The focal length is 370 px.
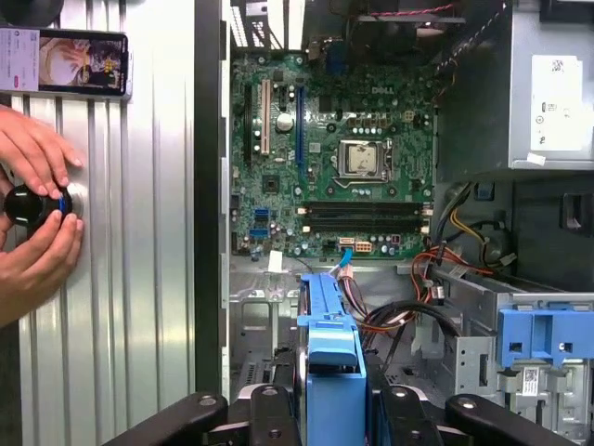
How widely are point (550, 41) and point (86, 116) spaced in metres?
0.49

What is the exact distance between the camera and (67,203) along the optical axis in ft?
1.42

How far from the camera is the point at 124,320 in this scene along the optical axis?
1.516 ft

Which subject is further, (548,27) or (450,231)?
(450,231)

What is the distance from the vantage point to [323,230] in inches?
17.41

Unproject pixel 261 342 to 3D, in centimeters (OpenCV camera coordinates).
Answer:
(-4.5, 14.5, 46.4)

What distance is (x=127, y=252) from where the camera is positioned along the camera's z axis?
1.504 ft

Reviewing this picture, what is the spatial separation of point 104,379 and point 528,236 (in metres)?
0.55

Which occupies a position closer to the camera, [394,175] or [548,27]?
[548,27]

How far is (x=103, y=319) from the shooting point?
18.12 inches

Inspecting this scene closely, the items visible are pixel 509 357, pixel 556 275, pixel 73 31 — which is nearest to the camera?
pixel 509 357

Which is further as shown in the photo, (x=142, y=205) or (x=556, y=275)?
(x=142, y=205)

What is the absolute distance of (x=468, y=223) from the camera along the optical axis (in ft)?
1.50

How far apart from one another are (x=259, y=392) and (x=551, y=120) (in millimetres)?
328

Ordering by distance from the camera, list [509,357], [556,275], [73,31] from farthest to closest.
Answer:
[73,31] → [556,275] → [509,357]

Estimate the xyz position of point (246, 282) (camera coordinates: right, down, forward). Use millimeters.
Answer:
(-52, 57, 377)

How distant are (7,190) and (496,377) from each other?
0.53m

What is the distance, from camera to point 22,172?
1.283 ft

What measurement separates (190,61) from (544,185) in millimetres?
436

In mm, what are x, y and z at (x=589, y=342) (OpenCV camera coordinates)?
(243, 95, 301)

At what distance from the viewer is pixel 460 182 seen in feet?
1.49

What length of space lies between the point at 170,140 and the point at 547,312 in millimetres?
433

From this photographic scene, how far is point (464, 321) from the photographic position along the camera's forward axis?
361 mm
